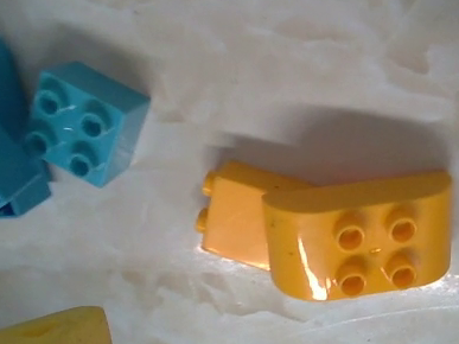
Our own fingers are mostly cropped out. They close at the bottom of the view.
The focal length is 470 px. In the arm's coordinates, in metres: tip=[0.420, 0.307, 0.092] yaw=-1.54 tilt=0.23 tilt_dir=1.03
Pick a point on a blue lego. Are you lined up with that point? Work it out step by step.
Blue lego: pixel (85, 119)
Going straight down, the gripper lands at: (326, 222)
Error right in the picture ≈ -0.082 m
Error up in the picture ≈ 0.026 m
Picture right, in the arm's axes = (cos(yaw), sin(yaw)) = (cos(-1.54), sin(-1.54)) = (0.031, -1.000)
Picture up, in the arm's axes = (-sin(yaw), cos(yaw)) = (1.000, 0.031)
Move = error right × picture right + error up × picture up = -0.082 × (0.031, -1.000) + 0.026 × (1.000, 0.031) = (0.023, 0.083) m
Target = tip + move = (0.420, 0.307) + (0.023, 0.083) = (0.443, 0.390) m
Length of the move = √(0.023² + 0.083²) = 0.086 m
Lined up (within 0.02 m)? 0.086 ≥ 0.02, so no
